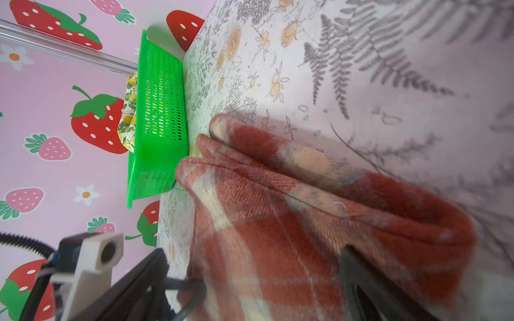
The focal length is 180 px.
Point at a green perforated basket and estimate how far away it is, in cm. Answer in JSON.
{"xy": [161, 146], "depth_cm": 33.9}
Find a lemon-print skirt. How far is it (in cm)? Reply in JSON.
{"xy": [127, 122], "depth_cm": 49.7}
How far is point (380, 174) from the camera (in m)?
0.09
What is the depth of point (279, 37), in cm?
16.9
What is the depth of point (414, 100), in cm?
8.5
